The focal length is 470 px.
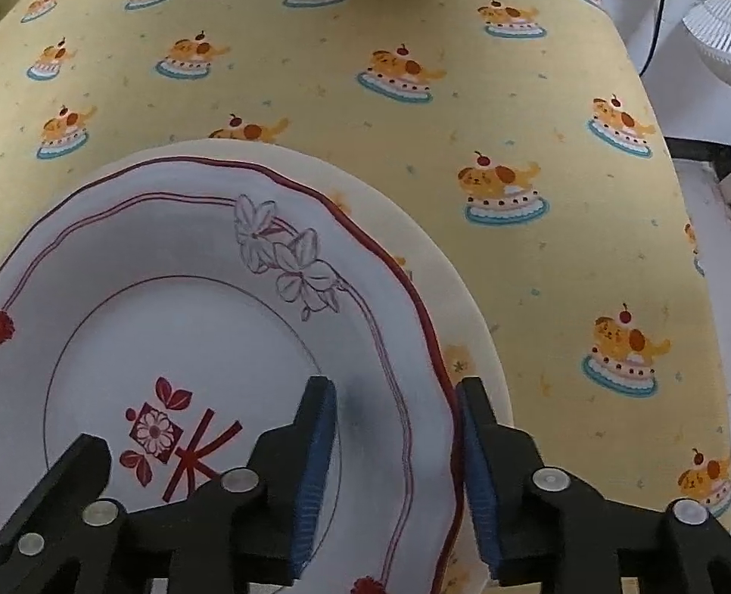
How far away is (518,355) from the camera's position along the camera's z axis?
171 mm

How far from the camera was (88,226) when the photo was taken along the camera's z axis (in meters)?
0.14

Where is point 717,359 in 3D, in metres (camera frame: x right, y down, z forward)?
(0.159, 0.031, 0.167)

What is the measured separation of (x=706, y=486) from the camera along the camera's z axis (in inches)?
5.95

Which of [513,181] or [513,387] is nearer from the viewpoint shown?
[513,387]

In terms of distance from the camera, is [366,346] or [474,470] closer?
[474,470]

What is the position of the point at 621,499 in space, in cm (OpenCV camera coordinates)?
(10.1, 8.2, 15.3)

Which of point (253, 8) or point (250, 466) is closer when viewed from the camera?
point (250, 466)

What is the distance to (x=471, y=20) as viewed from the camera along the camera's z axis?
0.715 ft

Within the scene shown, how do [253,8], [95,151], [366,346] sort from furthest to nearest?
1. [253,8]
2. [95,151]
3. [366,346]

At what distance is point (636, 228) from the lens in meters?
0.18

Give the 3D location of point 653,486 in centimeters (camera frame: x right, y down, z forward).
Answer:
(11.7, 8.0, 15.4)

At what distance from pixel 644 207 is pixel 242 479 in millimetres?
200

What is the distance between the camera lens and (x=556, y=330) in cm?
17.3

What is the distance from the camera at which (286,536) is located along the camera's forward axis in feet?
0.24

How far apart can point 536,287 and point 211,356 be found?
12.4 cm

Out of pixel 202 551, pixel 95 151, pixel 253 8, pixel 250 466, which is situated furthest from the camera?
pixel 253 8

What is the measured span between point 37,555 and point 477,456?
9.0 centimetres

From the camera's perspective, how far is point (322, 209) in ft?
0.43

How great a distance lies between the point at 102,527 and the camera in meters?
0.07

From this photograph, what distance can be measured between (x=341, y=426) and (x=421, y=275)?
4.8 centimetres

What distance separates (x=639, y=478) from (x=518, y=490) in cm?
11.8

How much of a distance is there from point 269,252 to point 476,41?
6.49 inches
